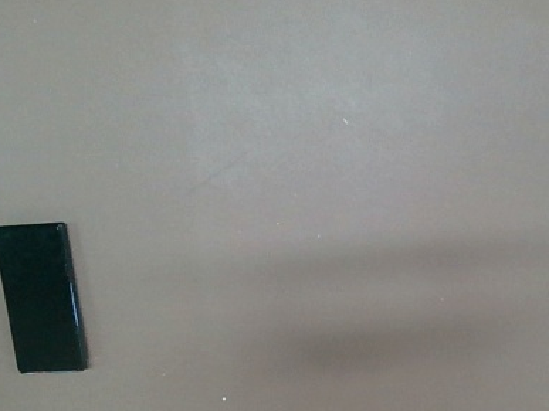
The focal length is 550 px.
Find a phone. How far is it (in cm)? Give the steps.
Position in the image: (34, 251)
Edge pixels: (29, 224), (52, 370)
Size in the image = sqrt((52 - 29)^2 + (370 - 224)^2) = 148 px
Physical size ≈ 15.5 cm
Distance = focal length * physical size / size in the image = 550 * 15.5 / 148 = 57.6 cm
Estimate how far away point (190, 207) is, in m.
0.548
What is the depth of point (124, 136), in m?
0.533
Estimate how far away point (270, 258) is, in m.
0.559
